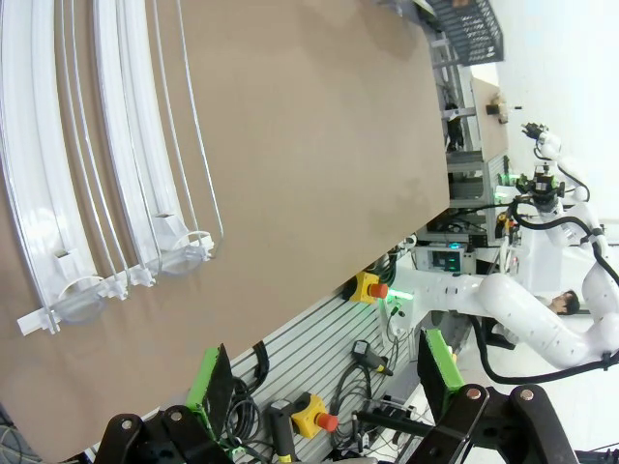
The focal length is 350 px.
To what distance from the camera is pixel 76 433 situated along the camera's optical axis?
0.281m

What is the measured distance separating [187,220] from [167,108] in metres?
0.136

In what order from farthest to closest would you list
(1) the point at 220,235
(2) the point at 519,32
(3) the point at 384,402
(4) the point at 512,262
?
(2) the point at 519,32
(4) the point at 512,262
(3) the point at 384,402
(1) the point at 220,235

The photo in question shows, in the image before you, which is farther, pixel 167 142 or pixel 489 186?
pixel 489 186

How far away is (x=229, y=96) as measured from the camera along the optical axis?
0.425 metres

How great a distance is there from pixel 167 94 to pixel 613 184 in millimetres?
4630

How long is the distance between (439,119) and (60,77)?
1043mm

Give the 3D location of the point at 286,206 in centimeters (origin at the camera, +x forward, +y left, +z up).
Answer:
(52.3, 4.5, 6.6)

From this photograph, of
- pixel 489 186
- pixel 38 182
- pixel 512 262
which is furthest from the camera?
pixel 512 262

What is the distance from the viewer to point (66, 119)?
0.878 feet

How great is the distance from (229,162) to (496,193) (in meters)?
2.561

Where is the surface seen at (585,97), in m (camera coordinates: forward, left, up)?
(2.944, -3.152, 1.794)

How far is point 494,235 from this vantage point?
2.570 m

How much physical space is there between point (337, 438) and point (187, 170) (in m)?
0.819

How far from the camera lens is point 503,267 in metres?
2.523

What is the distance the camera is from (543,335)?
2.400 ft

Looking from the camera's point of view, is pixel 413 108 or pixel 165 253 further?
pixel 413 108

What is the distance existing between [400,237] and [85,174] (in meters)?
0.690

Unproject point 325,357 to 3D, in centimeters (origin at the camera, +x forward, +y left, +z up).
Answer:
(84.8, -2.2, -26.8)

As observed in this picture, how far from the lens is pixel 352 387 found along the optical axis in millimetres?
942

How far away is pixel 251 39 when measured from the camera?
0.443 meters

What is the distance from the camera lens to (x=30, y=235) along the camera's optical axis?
0.249 metres

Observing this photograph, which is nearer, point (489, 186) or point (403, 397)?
point (403, 397)
